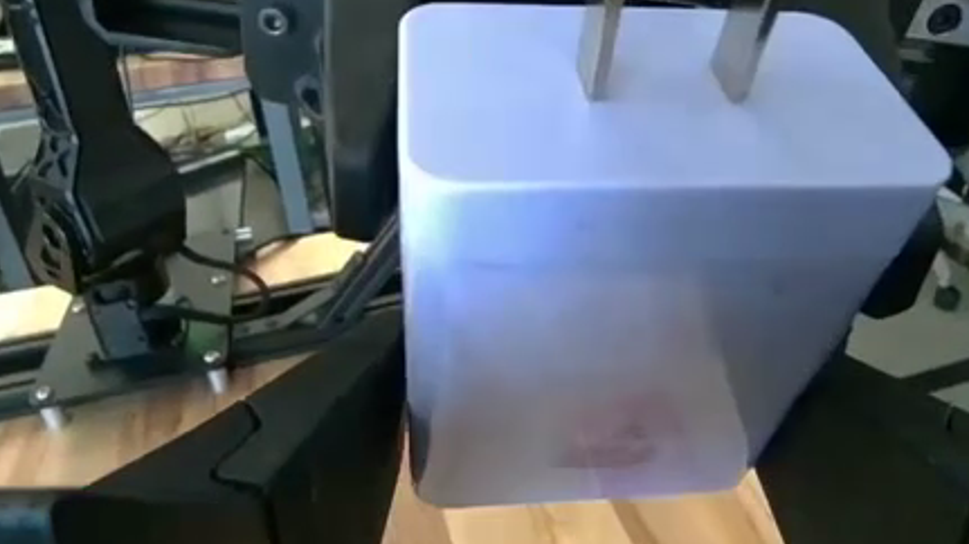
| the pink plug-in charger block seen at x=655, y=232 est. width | 4.5 centimeters |
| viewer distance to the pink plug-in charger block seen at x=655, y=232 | 6.2 centimeters |
